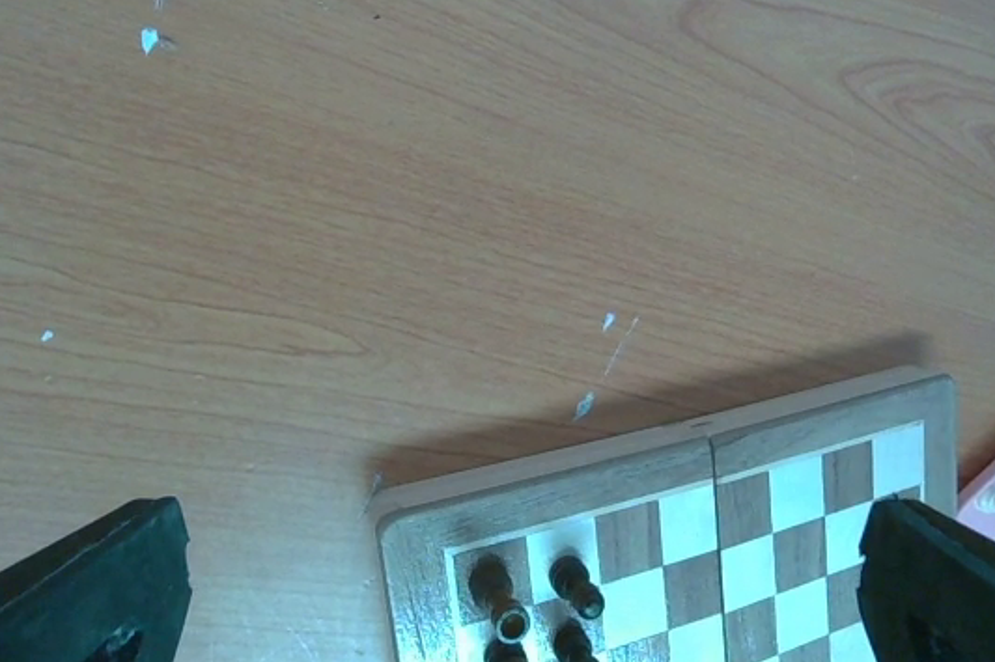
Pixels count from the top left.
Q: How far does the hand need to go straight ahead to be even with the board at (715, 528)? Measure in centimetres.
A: 17.1 cm
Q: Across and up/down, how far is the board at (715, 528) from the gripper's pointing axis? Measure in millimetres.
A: right: 84 mm, down: 160 mm
